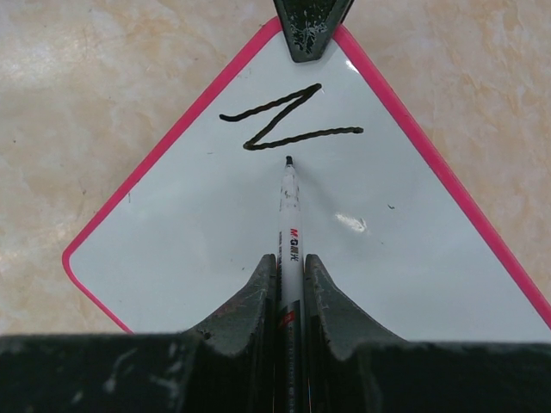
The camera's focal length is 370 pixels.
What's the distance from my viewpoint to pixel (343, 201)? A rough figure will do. approximately 7 in
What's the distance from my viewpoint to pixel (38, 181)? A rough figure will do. approximately 13 in
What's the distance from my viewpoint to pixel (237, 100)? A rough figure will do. approximately 7 in
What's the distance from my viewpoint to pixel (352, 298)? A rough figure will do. approximately 8 in
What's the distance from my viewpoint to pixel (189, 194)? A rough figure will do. approximately 8 in
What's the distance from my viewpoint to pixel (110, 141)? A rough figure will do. approximately 13 in
